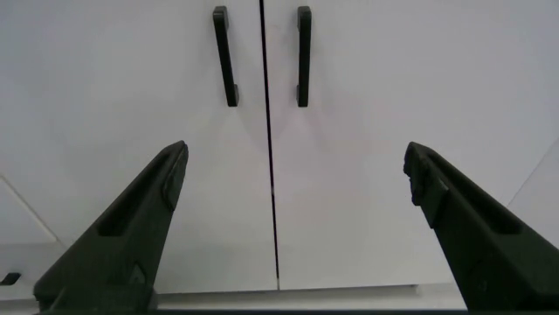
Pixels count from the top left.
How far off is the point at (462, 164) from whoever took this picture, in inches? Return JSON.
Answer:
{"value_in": 15.8}
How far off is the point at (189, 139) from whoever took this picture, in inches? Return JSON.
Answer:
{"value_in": 14.2}
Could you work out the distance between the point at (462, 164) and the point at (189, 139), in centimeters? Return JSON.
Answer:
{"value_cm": 37.7}
